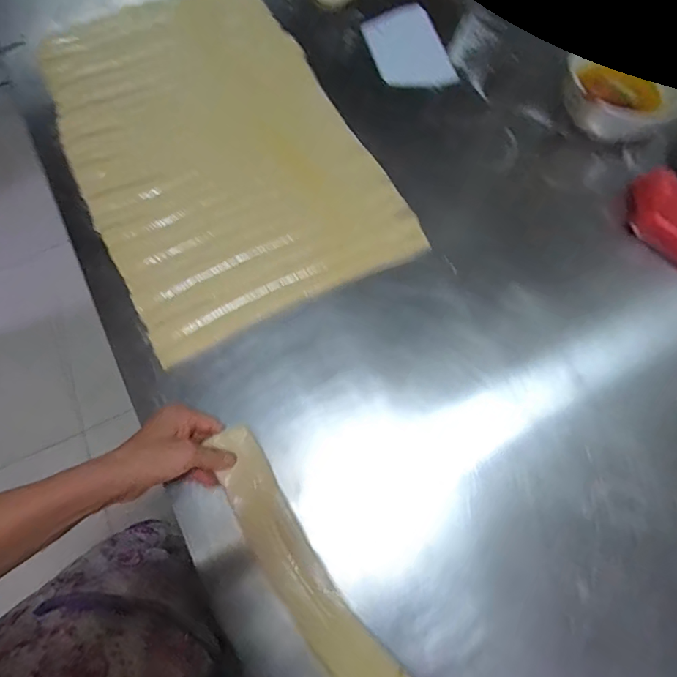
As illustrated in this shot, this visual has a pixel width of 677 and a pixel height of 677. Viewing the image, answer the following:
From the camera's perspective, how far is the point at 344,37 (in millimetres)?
723

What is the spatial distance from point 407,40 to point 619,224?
412 mm

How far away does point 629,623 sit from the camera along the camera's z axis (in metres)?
0.495

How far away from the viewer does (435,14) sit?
29.53 inches

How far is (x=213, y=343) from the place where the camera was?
551mm

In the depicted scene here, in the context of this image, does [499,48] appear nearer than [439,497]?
No

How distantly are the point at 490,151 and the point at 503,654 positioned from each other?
59.4 centimetres

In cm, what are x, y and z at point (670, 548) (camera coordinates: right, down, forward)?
(34.0, 21.5, 51.9)

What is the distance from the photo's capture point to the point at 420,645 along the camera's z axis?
0.474 metres

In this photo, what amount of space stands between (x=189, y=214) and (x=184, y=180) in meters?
0.055

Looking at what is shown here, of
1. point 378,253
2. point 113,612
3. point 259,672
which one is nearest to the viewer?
point 113,612

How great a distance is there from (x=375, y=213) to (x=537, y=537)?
0.411 m

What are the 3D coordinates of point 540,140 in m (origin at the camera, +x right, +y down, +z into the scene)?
(0.278, -0.276, 0.668)

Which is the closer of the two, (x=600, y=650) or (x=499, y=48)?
(x=600, y=650)

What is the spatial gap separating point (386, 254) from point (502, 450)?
10.35 inches

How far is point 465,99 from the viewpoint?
0.667m

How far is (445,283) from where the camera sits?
0.574 metres

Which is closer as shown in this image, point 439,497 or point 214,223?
point 439,497

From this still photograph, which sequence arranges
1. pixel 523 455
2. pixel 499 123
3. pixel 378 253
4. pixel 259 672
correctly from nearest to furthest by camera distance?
pixel 259 672
pixel 523 455
pixel 378 253
pixel 499 123

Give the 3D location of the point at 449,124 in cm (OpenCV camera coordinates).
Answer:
(15.2, -29.5, 65.6)

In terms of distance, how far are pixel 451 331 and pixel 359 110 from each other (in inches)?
13.83

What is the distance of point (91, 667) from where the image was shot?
0.331m

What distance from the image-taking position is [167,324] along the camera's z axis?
1.789 ft
